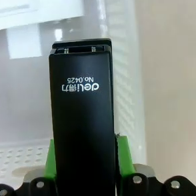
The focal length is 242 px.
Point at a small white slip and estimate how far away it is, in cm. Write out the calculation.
Location: (23, 43)
Edge pixels: (8, 43), (40, 39)
Size in pixels = sqrt((40 - 8)^2 + (43 - 39)^2) = 32 px
Real size: about 3.6 cm
Depth = focal length * real size / size in pixels = 242 * 3.6 / 32 = 27.2 cm
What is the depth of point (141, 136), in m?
0.21
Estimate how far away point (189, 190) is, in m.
0.09
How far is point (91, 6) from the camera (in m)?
0.25
